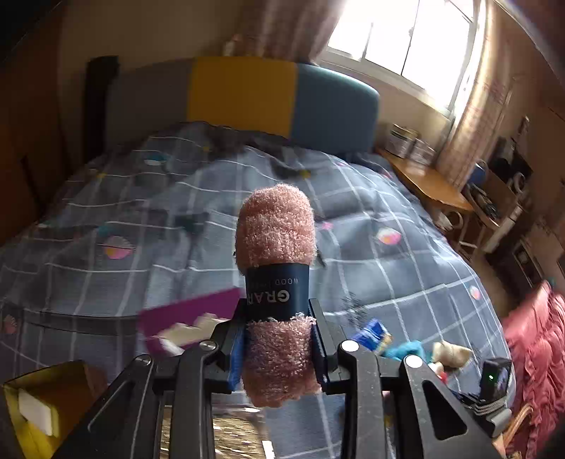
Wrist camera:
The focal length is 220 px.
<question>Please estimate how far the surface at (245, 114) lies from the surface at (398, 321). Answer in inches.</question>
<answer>Roughly 30.7 inches in a straight line.</answer>
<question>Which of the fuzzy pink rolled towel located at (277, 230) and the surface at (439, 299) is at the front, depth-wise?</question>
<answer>The fuzzy pink rolled towel located at (277, 230), by the look of it.</answer>
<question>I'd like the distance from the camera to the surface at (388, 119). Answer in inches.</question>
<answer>Looks like 39.5 inches.</answer>
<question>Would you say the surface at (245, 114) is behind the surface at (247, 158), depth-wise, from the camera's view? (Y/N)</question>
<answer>Y</answer>
